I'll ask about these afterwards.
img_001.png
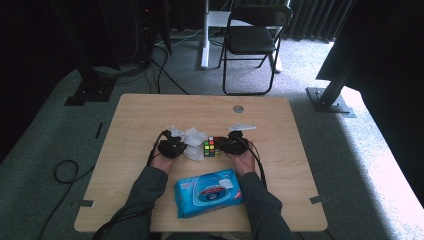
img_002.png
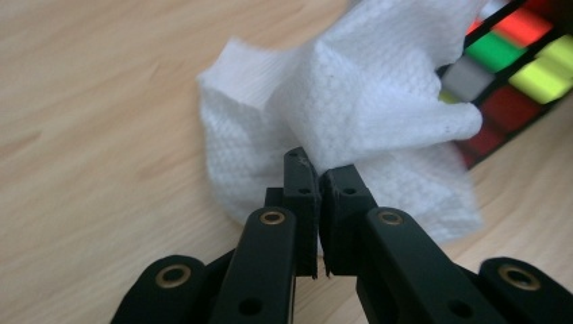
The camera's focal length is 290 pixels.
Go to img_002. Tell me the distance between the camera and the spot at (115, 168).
146 mm
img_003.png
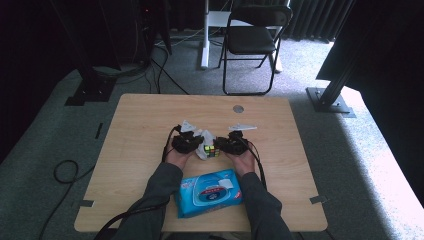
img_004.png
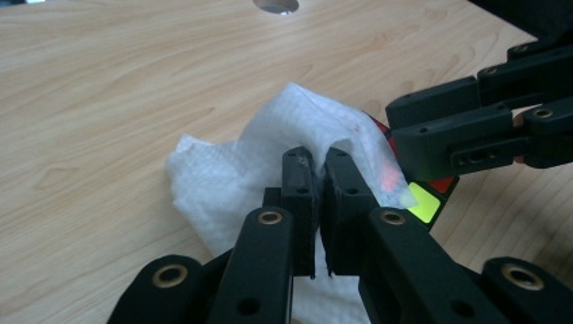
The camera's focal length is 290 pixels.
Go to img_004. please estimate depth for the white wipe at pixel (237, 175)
122 mm
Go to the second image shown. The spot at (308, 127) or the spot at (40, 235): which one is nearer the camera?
The spot at (308, 127)
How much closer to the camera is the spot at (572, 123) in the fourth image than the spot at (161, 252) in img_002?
37 mm
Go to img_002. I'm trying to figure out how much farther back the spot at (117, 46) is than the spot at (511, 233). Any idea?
50 mm
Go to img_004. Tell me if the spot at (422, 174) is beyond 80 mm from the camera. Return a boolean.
True
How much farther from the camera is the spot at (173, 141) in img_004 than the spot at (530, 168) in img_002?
40 mm
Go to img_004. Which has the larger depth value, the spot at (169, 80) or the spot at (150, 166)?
The spot at (169, 80)
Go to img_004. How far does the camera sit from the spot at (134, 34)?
247 mm
